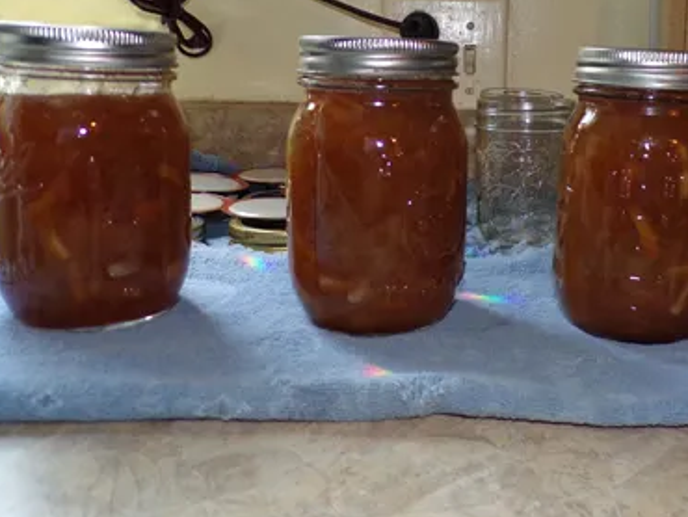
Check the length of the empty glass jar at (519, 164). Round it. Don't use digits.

Ten centimetres.

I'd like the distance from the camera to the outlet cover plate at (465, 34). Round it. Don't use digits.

Eighty-six centimetres.

